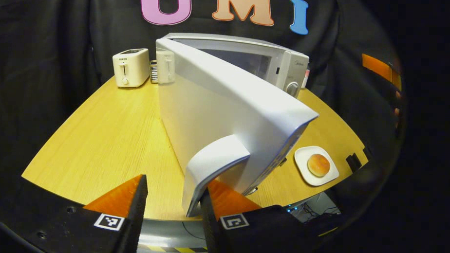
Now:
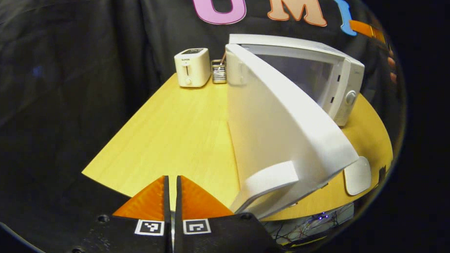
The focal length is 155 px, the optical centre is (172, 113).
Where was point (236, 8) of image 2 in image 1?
[181, 9]
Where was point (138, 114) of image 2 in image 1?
[74, 115]
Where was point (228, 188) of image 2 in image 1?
[164, 185]
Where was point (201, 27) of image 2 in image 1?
[145, 28]
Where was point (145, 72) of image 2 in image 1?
[86, 73]
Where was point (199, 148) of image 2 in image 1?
[131, 146]
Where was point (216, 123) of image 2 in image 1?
[150, 121]
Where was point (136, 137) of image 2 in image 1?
[70, 138]
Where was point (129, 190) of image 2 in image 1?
[64, 191]
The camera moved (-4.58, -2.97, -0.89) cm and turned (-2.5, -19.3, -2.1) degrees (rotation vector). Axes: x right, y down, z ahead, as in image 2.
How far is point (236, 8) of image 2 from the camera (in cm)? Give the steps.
Same point in image 1: (181, 9)
Lens distortion: too large to triangulate
Depth by eye ≈ 53.5 cm
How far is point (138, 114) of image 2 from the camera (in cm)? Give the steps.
Same point in image 1: (74, 115)
Lens distortion: too large to triangulate
Depth by eye ≈ 59.9 cm
